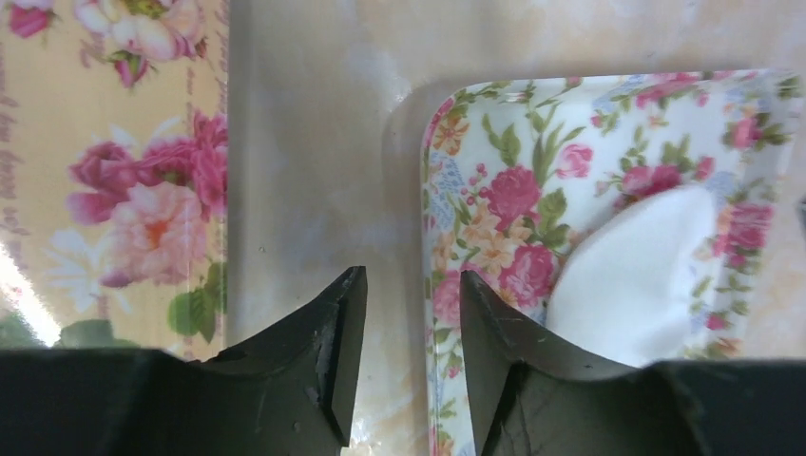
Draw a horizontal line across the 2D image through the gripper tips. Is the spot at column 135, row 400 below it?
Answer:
Yes.
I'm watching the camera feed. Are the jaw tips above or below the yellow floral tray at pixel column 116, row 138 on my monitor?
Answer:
In the frame, the jaw tips are below the yellow floral tray at pixel column 116, row 138.
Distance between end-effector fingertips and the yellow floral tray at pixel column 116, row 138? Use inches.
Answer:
Distance from the claw tips to the yellow floral tray at pixel column 116, row 138 is estimated at 3.9 in.
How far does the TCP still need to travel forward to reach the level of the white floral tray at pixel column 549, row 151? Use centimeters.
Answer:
The remaining forward travel before the fingers are even with the white floral tray at pixel column 549, row 151 is 5.4 cm.
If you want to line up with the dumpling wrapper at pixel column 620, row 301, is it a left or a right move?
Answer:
To bring the tool in line with the dumpling wrapper at pixel column 620, row 301, nudge it right.
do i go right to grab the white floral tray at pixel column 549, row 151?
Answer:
Yes.
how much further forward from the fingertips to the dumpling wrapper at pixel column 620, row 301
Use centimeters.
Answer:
The gripper's remaining advance to be level with the dumpling wrapper at pixel column 620, row 301 is 2.5 cm.
